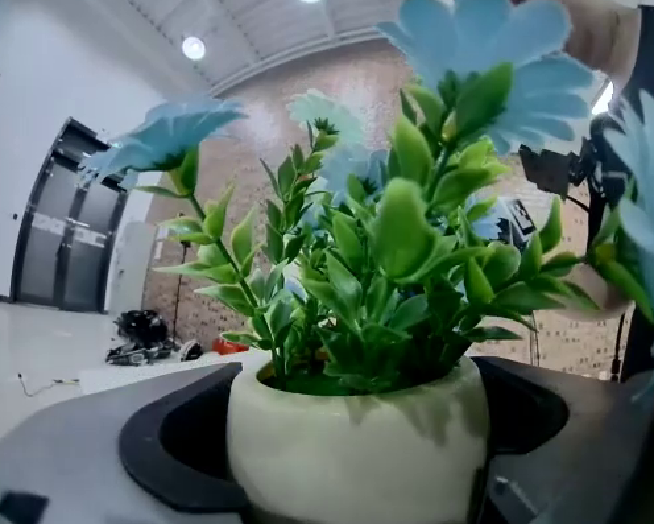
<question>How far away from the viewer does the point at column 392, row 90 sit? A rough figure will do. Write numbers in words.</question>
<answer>One hundred ninety-nine centimetres.</answer>
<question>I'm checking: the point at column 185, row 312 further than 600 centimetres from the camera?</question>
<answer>Nope.</answer>
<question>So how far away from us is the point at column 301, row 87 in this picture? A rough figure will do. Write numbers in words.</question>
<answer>Two hundred sixty-four centimetres.</answer>
